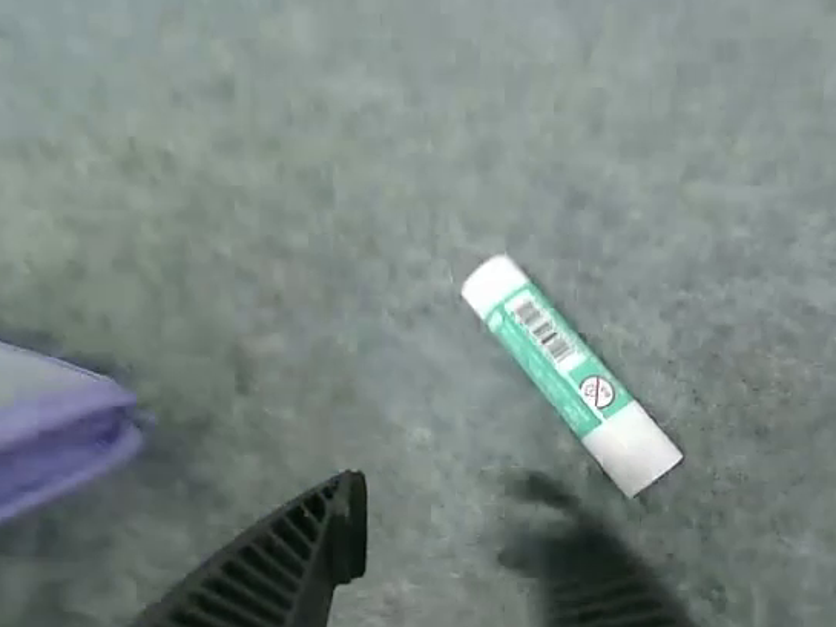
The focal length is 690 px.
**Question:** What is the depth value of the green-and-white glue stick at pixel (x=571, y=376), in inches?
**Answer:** Roughly 8 in

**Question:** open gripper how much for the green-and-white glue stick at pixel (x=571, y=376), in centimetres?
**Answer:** Roughly 2 cm

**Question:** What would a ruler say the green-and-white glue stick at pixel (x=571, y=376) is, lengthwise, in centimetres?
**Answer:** Roughly 8 cm

